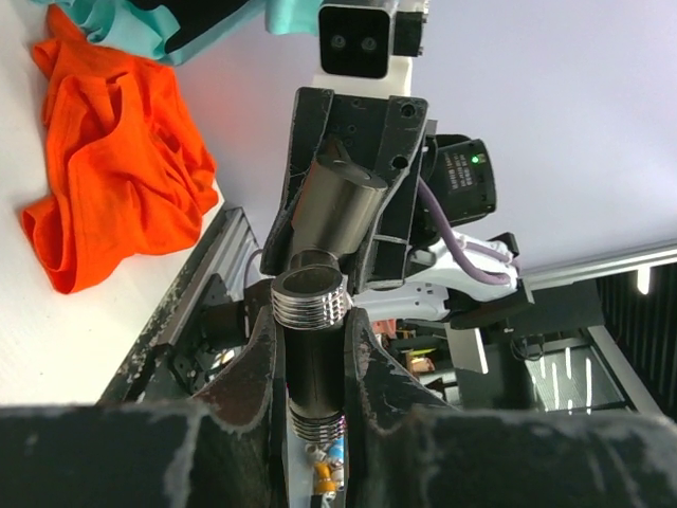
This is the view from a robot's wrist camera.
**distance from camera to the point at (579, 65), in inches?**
28.0 inches

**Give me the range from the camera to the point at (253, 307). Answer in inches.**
23.0 inches

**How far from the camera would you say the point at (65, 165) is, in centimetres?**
43.5 centimetres

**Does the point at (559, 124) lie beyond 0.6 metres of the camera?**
Yes

